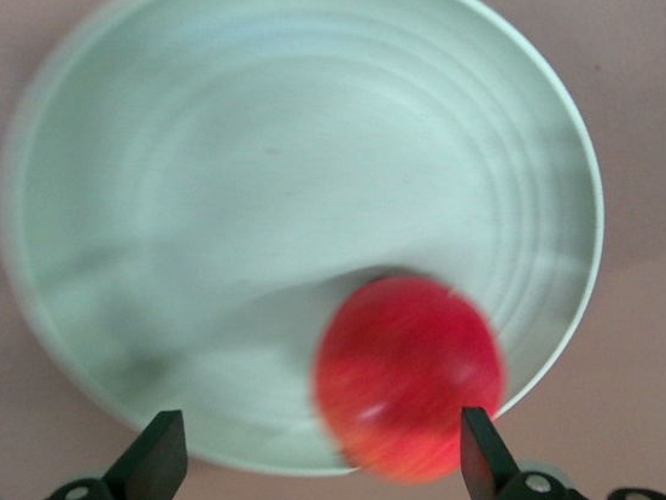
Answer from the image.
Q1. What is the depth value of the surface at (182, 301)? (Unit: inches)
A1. 8.5

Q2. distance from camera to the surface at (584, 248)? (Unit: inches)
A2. 7.4

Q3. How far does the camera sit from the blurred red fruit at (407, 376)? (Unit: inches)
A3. 6.5

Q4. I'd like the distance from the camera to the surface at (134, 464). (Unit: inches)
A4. 4.7

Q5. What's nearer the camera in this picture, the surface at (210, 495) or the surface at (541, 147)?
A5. surface at (541, 147)

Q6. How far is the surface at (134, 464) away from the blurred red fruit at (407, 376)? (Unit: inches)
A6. 3.5

